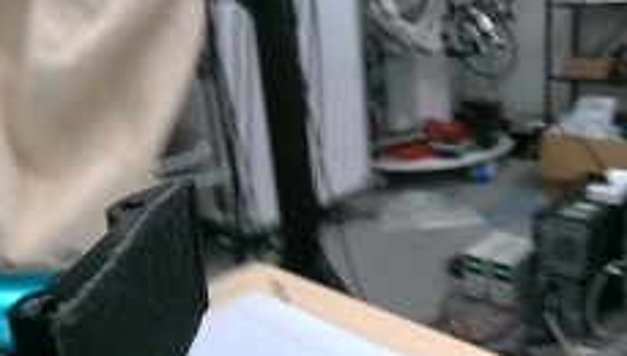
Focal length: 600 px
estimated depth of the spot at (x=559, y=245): 157 centimetres
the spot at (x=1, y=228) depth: 32 centimetres
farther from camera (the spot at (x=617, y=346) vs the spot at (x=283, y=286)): the spot at (x=617, y=346)
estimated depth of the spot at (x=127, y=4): 31 centimetres
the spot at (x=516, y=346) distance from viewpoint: 163 centimetres
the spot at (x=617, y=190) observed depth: 161 centimetres
